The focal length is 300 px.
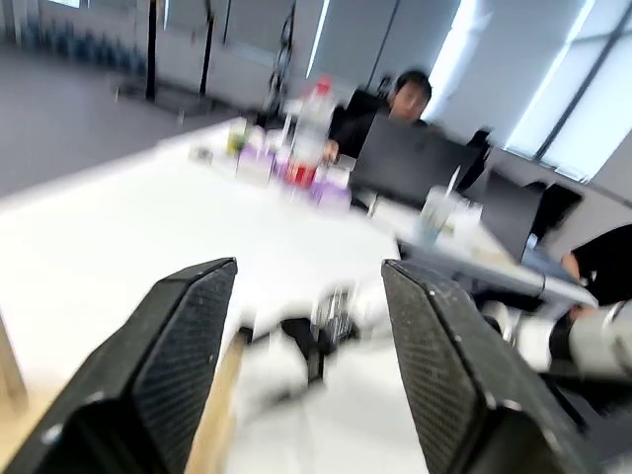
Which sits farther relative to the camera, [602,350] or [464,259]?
[464,259]

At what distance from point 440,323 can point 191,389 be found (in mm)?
58

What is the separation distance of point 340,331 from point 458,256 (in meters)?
0.714

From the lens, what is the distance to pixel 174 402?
0.062 meters

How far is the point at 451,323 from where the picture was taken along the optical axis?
2.39 inches

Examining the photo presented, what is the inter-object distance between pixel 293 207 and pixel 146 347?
0.822 meters

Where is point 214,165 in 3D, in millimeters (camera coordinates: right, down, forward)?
(-315, -272, 937)

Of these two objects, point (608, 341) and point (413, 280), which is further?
point (608, 341)

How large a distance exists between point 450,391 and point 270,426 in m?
0.327

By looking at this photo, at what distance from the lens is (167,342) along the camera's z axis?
59 mm

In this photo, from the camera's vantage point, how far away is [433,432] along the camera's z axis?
0.211 feet

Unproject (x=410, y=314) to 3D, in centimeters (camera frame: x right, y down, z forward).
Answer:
(2.4, 1.6, 7.6)

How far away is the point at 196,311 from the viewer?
0.234 feet

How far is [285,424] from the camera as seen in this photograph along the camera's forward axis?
13.22 inches

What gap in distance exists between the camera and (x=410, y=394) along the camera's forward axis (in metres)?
0.076

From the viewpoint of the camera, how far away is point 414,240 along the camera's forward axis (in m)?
0.904

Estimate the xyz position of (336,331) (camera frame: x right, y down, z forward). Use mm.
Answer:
(22, 85, 319)

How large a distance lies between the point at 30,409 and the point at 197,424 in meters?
0.294

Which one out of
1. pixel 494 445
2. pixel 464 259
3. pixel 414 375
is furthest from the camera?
pixel 464 259

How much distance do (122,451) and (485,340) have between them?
69 millimetres

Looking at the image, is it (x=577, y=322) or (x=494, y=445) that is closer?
(x=494, y=445)

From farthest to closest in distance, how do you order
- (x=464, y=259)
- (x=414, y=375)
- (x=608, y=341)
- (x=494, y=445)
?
(x=464, y=259), (x=608, y=341), (x=414, y=375), (x=494, y=445)

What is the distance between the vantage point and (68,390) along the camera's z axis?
0.049 metres
